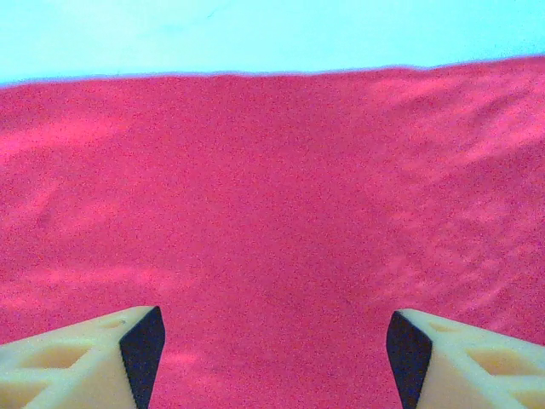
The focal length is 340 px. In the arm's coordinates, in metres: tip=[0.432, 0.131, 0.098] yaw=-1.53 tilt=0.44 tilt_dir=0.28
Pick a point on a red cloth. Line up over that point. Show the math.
Red cloth: pixel (283, 210)
Going straight down, the gripper lands at: (292, 263)
Gap right in the image ≈ -0.005 m
Gap up in the image ≈ 0.027 m
Image right, in the arm's axes = (cos(yaw), sin(yaw)) = (cos(-1.53), sin(-1.53)) = (0.041, -0.999)
Image up, in the arm's axes = (-sin(yaw), cos(yaw)) = (0.999, 0.041)
Move = gap right * image right + gap up * image up = -0.005 * (0.041, -0.999) + 0.027 * (0.999, 0.041) = (0.027, 0.006) m
Target = tip + move = (0.432, 0.131) + (0.027, 0.006) = (0.459, 0.137) m
Distance to move = sqrt(0.027^2 + 0.006^2) = 0.028 m
Lined up to begin with (within 0.02 m)? 0.028 >= 0.02, so no
